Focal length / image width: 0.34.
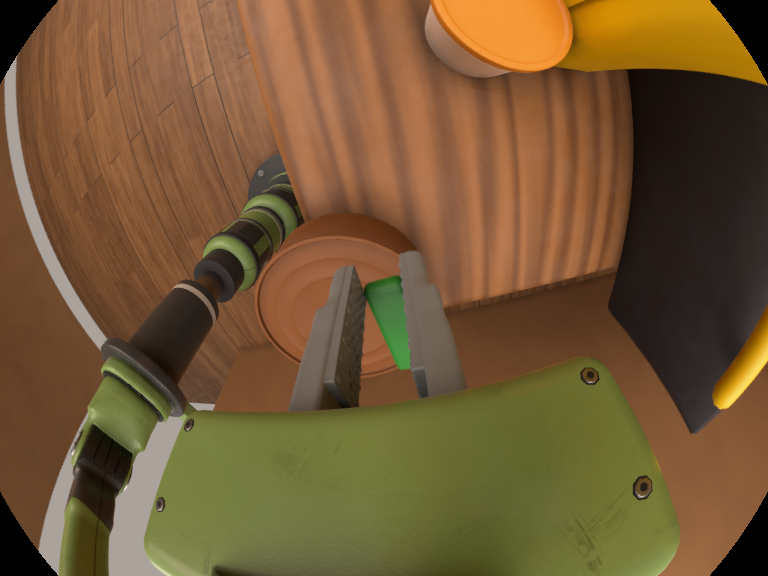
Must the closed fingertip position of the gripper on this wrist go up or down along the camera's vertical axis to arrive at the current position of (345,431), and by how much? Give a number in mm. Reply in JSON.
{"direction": "down", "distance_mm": 40}

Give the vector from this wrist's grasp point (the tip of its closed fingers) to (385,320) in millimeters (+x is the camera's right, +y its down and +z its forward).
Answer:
(2, 31, -5)

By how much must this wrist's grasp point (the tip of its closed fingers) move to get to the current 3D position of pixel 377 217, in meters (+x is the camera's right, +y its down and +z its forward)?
(-0.005, -0.056, 0.108)

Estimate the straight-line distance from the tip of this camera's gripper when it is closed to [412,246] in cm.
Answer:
12.4

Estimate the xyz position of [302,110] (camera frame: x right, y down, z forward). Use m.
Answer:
(-0.074, -0.160, 0.191)

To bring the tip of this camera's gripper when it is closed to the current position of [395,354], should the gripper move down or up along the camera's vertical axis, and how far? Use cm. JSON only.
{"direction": "down", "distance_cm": 5.5}

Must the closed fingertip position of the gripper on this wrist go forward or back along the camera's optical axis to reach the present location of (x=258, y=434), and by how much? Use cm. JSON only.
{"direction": "back", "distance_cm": 10.0}

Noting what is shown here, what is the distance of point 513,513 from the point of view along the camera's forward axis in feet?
0.08

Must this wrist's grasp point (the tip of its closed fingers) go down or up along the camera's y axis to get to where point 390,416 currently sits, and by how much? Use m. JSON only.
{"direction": "down", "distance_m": 0.037}

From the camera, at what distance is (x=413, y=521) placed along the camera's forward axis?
27 mm

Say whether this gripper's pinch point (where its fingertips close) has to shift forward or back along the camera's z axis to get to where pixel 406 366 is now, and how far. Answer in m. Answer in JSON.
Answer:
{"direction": "forward", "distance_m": 0.018}

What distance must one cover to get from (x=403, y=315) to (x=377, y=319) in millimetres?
14

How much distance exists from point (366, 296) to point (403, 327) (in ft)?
0.09

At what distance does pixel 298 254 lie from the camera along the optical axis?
213 mm

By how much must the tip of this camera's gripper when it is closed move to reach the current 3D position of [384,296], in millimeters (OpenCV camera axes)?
(1, 18, -14)

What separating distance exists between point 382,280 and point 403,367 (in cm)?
6.5

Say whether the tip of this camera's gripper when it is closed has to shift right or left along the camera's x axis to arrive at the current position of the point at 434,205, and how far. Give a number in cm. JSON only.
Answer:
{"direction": "right", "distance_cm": 5.1}

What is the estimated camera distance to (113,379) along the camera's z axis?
0.20 m

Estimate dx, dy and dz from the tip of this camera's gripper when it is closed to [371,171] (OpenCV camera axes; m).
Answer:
(-0.010, -0.095, 0.081)

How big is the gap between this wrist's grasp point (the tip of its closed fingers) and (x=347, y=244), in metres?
0.07
